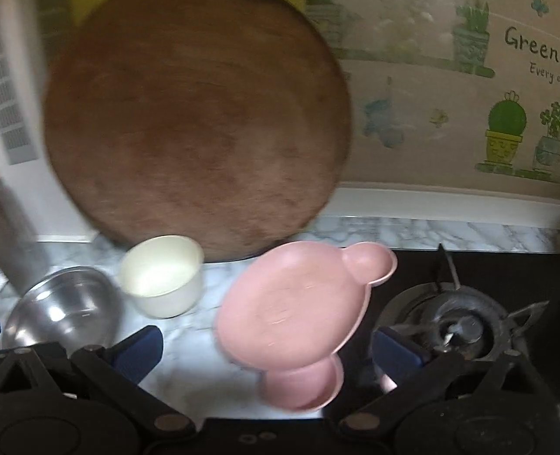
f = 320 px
Which of the surface at (504, 308) and the black gas stove near (463, 327) is at the greater distance from the camera? -> The surface at (504, 308).
Find the depth of the pink plate near (297, 305). Measure in centimetres. A rough figure will do. Don't use digits. -> Thirty-nine centimetres.
What's the distance to the surface at (349, 35) from the camera position, in centimetres? A rough figure will do. Don't use digits. -> Thirty-eight centimetres.
does the surface at (535, 250) exceed 90 centimetres in distance from the camera
Answer yes or no. -> No.
Depth reading at the surface at (276, 293), in centimetres? A rough figure will do. Don't use digits. -> Forty-one centimetres.
camera to the surface at (37, 90) distance pls
Measure in centimetres. A rough figure will do. Don't use digits. -> Thirty-one centimetres.
Which is nearest the camera out of the surface at (344, 65) and the surface at (417, 186)? -> The surface at (344, 65).
need distance the pink plate near (297, 305) to the black gas stove near (463, 327)
Measure in centimetres. A rough figure will do. Don't use digits. -> Twenty centimetres.
